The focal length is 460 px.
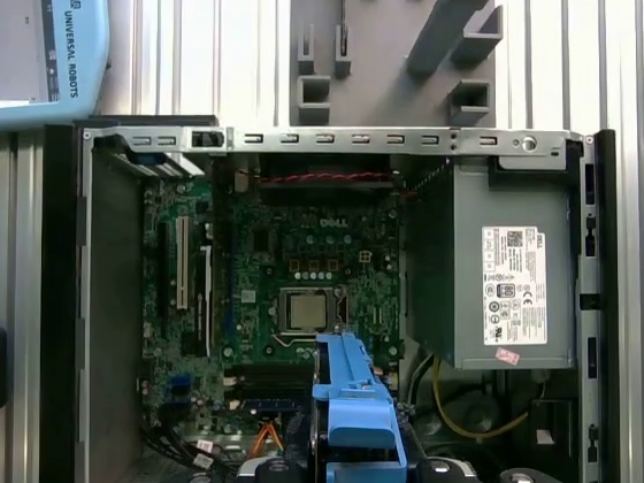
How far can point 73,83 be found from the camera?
41.4 cm

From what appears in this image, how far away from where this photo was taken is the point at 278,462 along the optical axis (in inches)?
4.31

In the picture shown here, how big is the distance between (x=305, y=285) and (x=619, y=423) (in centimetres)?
26.4

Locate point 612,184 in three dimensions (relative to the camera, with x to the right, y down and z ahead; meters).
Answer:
(0.185, -0.036, 0.288)

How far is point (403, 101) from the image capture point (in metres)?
0.454

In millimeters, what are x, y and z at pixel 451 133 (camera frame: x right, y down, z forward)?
(82, -68, 288)

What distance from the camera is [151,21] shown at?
45.8 centimetres

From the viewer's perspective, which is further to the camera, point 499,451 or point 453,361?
point 499,451

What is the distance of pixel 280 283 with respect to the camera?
0.432 m

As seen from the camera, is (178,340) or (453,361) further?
(178,340)

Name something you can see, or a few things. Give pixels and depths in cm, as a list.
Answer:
- grey power supply (507,274): 29.8 cm
- pendant (24,44): 42.3 cm

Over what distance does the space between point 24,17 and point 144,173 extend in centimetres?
18.7

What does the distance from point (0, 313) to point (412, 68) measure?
18.48 inches

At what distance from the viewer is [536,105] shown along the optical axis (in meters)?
0.466

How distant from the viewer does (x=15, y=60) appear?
0.423 m

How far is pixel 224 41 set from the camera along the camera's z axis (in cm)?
45.8

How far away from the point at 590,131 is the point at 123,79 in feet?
1.558

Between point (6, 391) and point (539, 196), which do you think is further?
point (6, 391)
